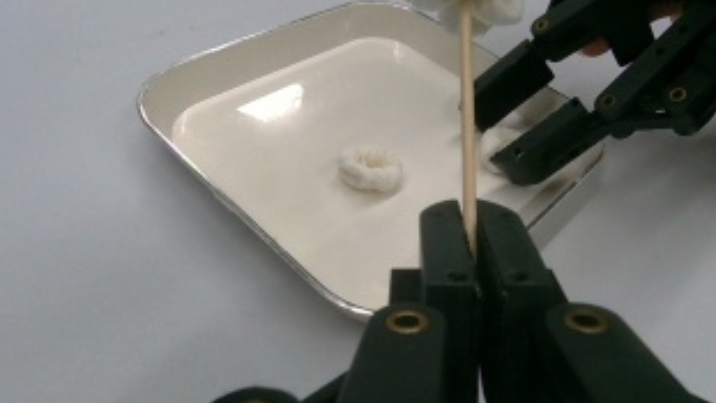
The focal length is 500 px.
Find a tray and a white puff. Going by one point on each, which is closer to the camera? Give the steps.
Tray: at (334, 81), depth ≈ 23.9 cm
White puff: at (369, 166), depth ≈ 19.3 cm
Depths: 19.3 < 23.9
Closer to the camera: white puff
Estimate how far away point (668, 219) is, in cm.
21.5
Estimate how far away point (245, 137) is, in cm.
20.5
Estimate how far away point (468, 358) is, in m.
0.080
